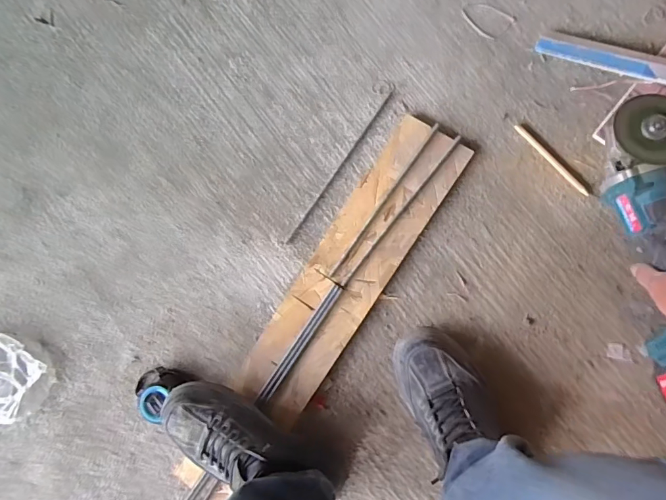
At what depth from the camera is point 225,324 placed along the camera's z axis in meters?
0.614

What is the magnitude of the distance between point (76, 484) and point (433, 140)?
0.762 meters

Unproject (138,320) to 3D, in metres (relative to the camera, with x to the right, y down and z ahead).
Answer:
(-0.305, 0.111, 0.632)

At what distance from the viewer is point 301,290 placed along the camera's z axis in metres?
0.583

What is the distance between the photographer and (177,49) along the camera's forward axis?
2.105 ft

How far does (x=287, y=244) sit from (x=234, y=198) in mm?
111

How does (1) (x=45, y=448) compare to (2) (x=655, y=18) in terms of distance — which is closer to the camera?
(2) (x=655, y=18)

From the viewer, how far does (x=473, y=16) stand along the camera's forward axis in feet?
1.936

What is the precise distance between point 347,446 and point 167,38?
682mm

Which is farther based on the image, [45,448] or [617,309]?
[45,448]

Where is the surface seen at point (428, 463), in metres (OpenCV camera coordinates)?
(0.130, 0.291, 0.559)

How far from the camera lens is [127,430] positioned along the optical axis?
62.5 centimetres

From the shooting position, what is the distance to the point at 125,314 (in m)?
0.634

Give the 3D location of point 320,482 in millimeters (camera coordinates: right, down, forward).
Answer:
(-15, 276, 484)

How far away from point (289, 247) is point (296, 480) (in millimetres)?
302

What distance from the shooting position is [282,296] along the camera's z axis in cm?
60.2

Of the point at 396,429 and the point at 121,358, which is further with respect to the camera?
the point at 121,358

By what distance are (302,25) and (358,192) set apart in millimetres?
276

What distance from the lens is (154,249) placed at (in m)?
0.630

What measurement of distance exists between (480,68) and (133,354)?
2.203 feet

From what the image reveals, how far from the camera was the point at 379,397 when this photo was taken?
0.578 m
